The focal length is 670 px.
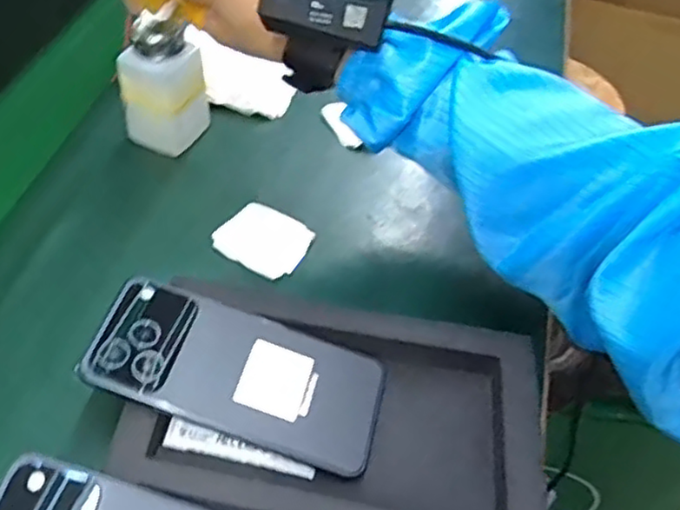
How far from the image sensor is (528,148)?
36.5cm

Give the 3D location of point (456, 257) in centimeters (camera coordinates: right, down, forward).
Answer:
(8.1, 0.2, 50.4)

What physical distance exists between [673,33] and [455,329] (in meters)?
0.93

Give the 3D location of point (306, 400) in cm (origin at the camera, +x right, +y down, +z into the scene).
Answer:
(-2.0, 8.1, 37.5)

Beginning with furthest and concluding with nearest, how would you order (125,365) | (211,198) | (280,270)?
(211,198) → (280,270) → (125,365)

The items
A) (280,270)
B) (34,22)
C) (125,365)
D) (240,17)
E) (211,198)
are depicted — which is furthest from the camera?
(34,22)

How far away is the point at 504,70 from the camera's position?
38.2cm

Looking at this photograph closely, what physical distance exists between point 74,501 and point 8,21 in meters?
1.05

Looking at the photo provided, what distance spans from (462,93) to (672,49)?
883mm

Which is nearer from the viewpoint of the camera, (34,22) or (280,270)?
(280,270)

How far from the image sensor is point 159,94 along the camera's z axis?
0.49 meters

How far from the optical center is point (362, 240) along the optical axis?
1.628 ft

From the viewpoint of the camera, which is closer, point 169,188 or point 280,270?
point 280,270

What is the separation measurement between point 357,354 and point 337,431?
50mm

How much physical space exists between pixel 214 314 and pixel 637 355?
21.8 centimetres

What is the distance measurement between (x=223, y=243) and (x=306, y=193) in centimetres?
7.8

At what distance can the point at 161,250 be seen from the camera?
478mm

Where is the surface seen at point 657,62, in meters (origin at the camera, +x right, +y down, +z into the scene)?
(0.484, -0.299, 1.130)

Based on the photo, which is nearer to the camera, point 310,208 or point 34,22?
point 310,208

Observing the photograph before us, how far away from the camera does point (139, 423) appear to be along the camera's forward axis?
1.153ft

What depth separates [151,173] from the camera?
529mm

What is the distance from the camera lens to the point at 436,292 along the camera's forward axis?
495 mm

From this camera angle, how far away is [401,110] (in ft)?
1.29
